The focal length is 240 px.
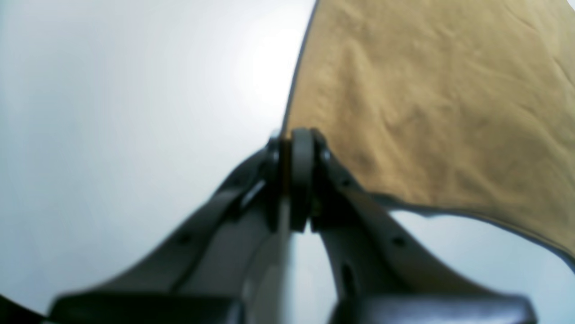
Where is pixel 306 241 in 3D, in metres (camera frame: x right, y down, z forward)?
(0.007, 0.037, 0.118)

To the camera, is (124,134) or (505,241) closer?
(124,134)

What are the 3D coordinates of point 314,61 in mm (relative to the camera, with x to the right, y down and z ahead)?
(12, -55, 129)

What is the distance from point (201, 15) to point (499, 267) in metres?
0.230

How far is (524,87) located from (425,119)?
11.5 cm

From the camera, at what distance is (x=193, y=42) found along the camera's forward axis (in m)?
0.110

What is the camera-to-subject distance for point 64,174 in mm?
91

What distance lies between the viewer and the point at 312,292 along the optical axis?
11.7 cm

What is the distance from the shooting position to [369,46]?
14.4 centimetres

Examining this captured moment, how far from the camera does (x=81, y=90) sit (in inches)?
3.75

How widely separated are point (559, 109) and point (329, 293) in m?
0.249

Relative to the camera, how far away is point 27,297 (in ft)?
0.278

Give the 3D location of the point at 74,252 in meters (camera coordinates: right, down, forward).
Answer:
(-0.082, 0.033, 0.090)

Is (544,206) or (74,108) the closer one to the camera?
(74,108)

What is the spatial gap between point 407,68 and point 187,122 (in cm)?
13.4

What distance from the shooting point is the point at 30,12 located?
9.2cm

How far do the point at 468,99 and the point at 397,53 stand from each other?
6.2cm

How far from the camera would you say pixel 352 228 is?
0.242 feet

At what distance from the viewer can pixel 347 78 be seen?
0.435ft

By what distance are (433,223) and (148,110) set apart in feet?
0.529
